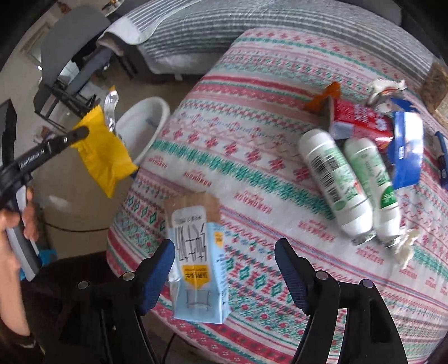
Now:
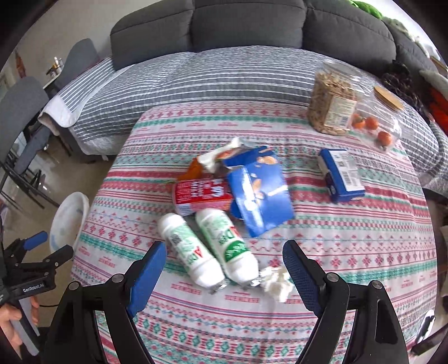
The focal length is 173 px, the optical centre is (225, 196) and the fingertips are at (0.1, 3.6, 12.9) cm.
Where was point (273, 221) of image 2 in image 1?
[407, 180]
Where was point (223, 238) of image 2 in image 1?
[381, 178]
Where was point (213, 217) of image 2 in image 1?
[372, 151]
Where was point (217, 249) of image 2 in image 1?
[373, 189]
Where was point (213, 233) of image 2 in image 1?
[372, 169]
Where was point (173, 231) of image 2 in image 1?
[328, 151]
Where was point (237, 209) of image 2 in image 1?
[393, 151]
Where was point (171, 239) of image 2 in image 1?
[324, 161]
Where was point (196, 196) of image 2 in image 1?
[360, 120]
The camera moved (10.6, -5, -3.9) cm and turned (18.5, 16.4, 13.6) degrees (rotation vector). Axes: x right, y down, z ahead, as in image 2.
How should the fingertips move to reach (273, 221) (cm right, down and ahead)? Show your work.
Same point in image 1: (407, 180)
Lens distortion: too large to triangulate
Depth by eye ≈ 21.4 cm
Right of the camera ≈ 6.2 cm
Down from the camera ≈ 3.2 cm
Offset = (right, down, depth) - fingertips = (6.2, 3.2, 21.4) - (0.1, 3.6, 12.9) = (6.1, -0.4, 8.5) cm
Between the fingers? no
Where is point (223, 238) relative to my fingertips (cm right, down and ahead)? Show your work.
Same point in image 1: (381, 178)
Lens distortion: too large to triangulate
Depth by eye ≈ 18.8 cm
Right of the camera = (x - centre x) · depth / focal length = (223 - 225) · 18.8 / 173 = -0.2 cm
Down from the camera = (y - centre y) · depth / focal length = (238 - 196) · 18.8 / 173 = 4.6 cm
Offset = (right, down, depth) - fingertips = (-0.2, 4.6, 18.8) - (0.1, 3.6, 12.9) = (-0.3, 1.0, 5.9) cm
Between the fingers? no
